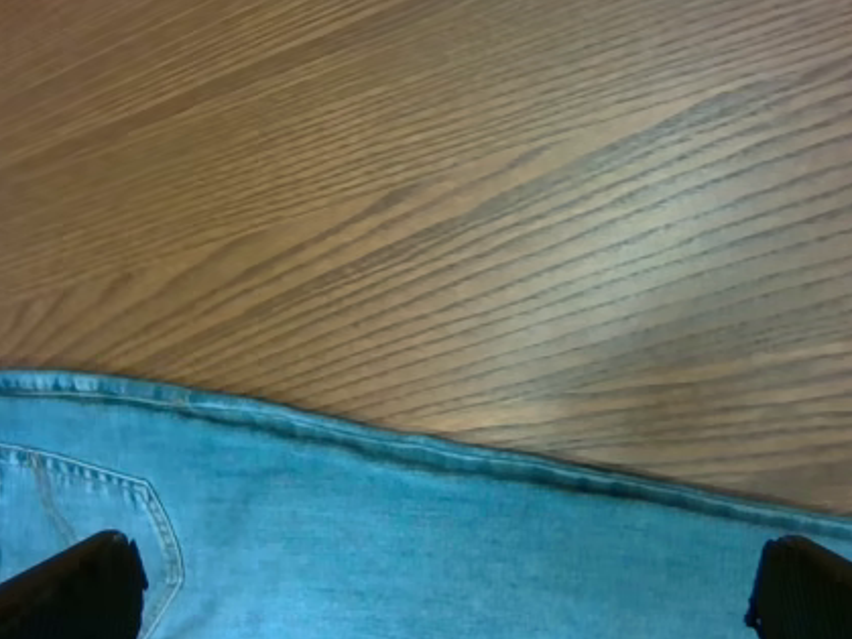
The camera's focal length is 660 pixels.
Seen from the wrist camera, the pocket seen at <53, 499> is offset from the fingertips by 24 cm to the left.
To line up with the denim seen at <379, 562>, the gripper must shift left.
The depth of the denim seen at <379, 562> is 35 cm.
Along the gripper's pointing direction, the pocket seen at <53, 499> lies ahead of the fingertips by 24 cm.
